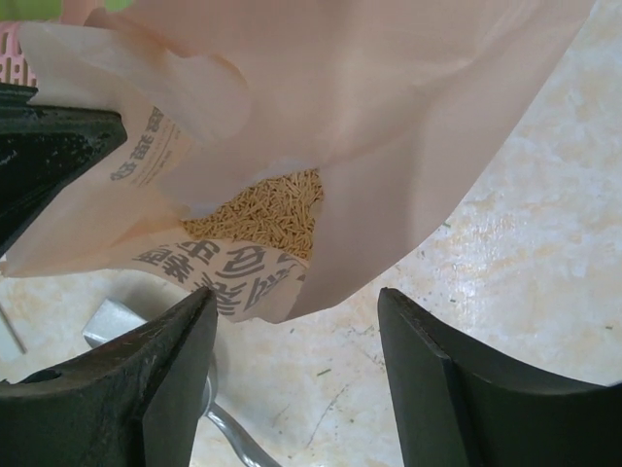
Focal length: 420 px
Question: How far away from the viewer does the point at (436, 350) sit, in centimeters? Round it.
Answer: It's 9 cm away.

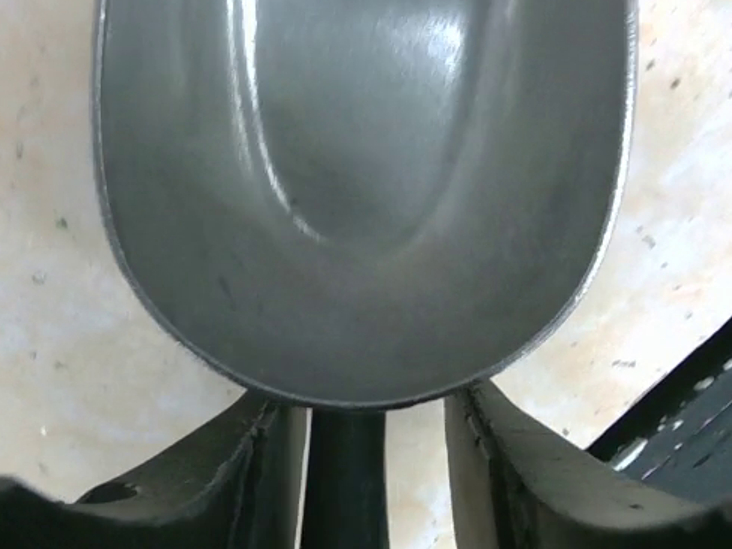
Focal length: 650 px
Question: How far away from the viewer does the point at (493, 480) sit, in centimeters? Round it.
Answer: It's 9 cm away.

